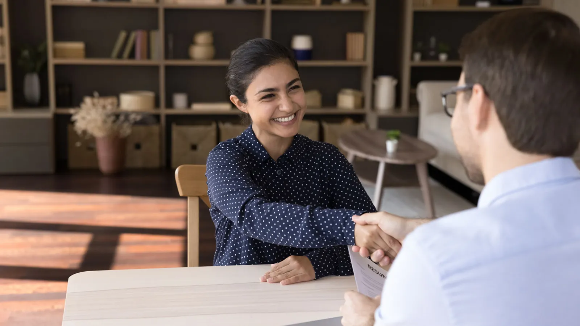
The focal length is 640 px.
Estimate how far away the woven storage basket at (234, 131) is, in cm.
524.2
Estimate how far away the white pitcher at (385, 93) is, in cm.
548.4
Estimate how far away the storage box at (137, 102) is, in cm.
514.1
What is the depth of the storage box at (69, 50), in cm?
511.3
